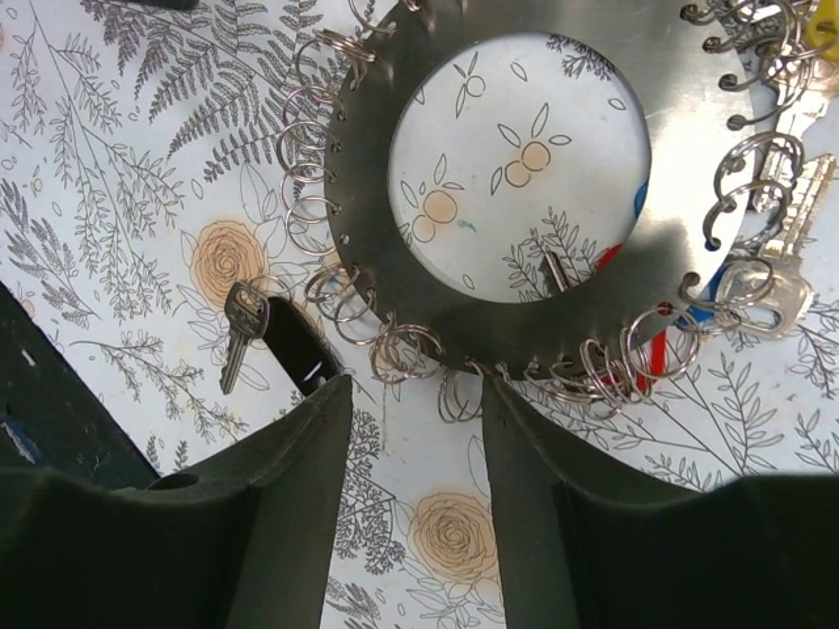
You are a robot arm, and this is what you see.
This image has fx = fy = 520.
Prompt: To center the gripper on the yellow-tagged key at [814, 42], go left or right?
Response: right

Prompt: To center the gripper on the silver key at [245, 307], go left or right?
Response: left

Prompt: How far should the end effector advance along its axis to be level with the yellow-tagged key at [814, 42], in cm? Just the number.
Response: 6.3

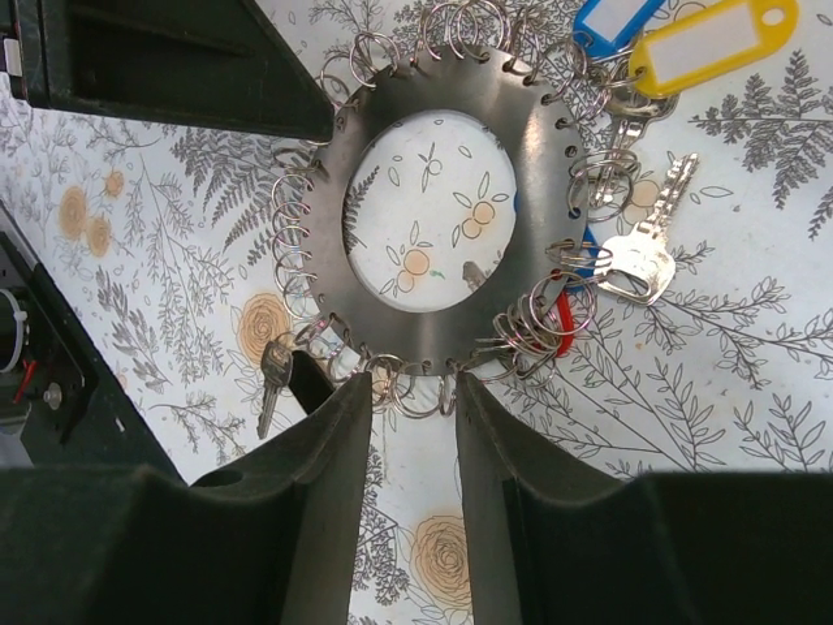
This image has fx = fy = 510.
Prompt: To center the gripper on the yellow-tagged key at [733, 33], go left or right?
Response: right

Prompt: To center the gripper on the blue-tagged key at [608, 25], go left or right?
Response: right

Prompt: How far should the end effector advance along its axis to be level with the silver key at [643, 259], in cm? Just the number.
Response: 4.7

